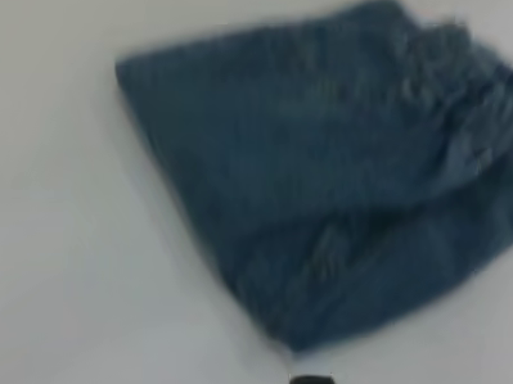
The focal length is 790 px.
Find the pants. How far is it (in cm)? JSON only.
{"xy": [332, 161], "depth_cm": 52.8}
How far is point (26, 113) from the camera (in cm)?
57.2
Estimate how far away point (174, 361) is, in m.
0.503
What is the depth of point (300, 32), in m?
0.571
